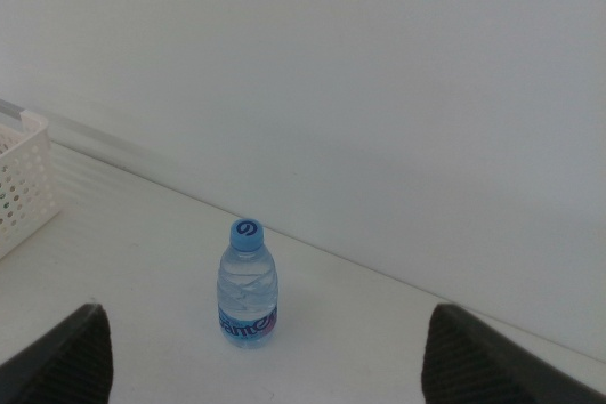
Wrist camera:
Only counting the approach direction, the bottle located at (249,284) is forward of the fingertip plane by 35cm.
